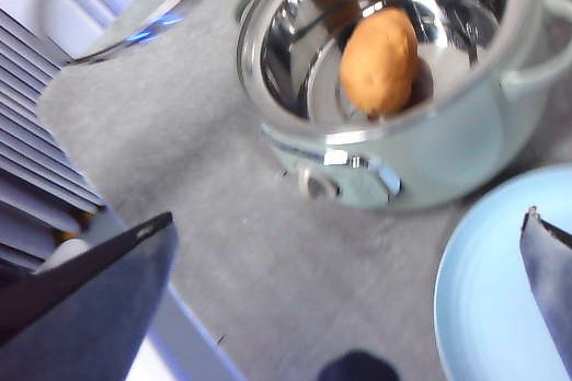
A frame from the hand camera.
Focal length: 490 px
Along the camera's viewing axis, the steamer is 0.329 m out.
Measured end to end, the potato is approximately 0.094 m.
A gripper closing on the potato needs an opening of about 0.067 m.
